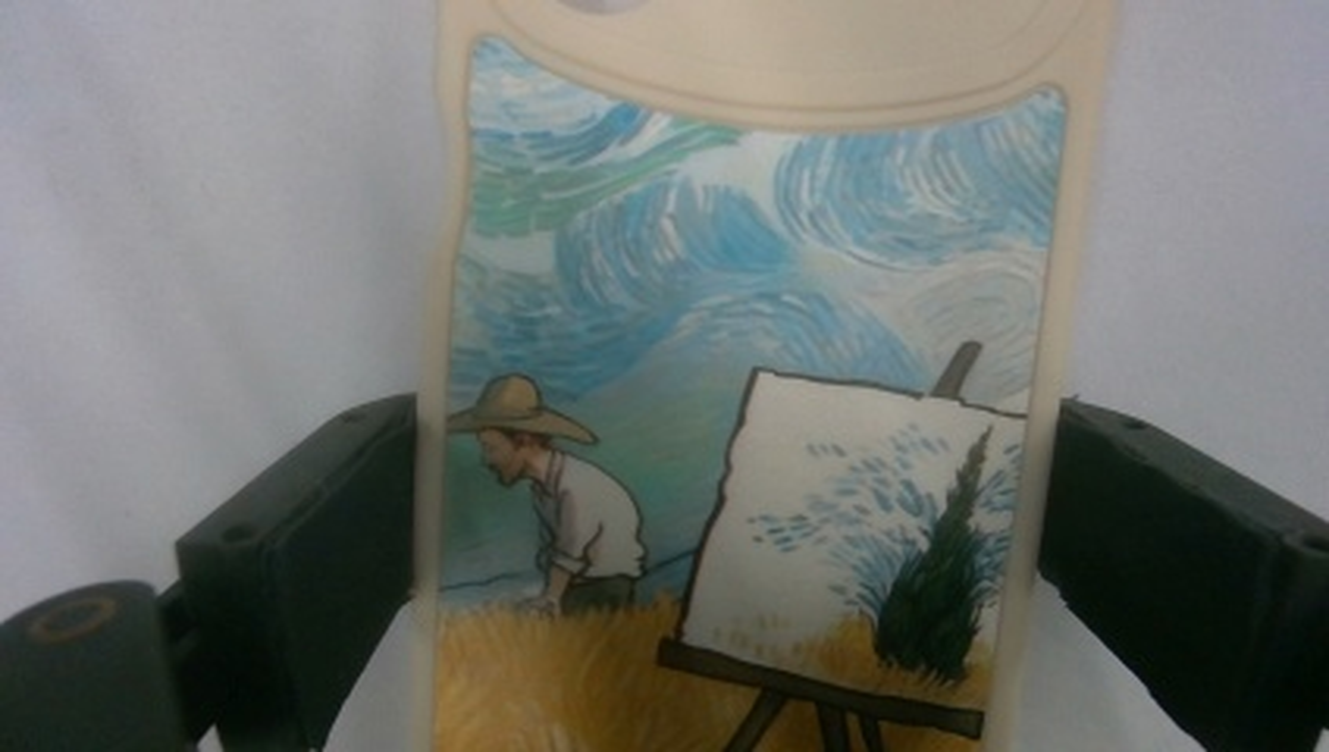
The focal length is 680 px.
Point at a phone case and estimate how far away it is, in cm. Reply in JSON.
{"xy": [769, 180], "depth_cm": 7.5}
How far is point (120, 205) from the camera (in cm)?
9.8
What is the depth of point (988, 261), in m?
0.08
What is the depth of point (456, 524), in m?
0.08
